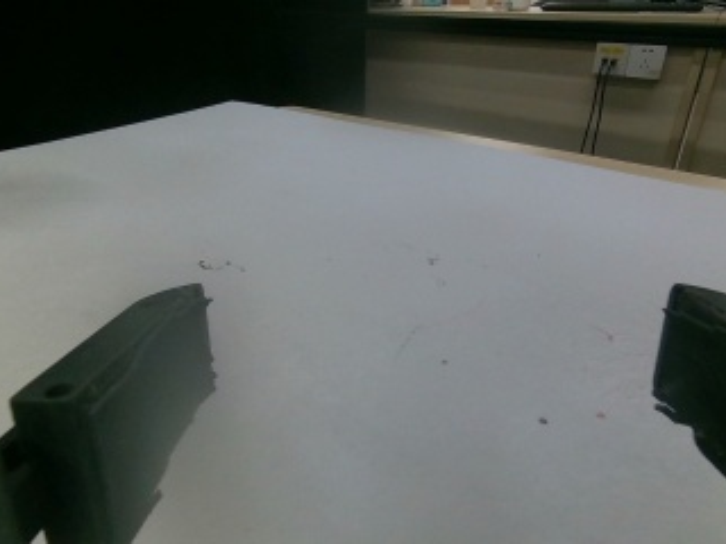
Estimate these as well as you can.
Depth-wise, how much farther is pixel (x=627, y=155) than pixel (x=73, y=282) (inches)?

43.3in

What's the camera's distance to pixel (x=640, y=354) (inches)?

8.1in

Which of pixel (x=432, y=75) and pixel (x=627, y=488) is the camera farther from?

Pixel (x=432, y=75)

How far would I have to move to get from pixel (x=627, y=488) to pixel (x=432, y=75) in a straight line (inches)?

63.2in

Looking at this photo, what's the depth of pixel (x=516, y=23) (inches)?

54.3in

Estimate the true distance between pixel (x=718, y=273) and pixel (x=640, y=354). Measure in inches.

3.9in

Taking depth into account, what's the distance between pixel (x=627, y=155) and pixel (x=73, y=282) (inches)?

58.2in

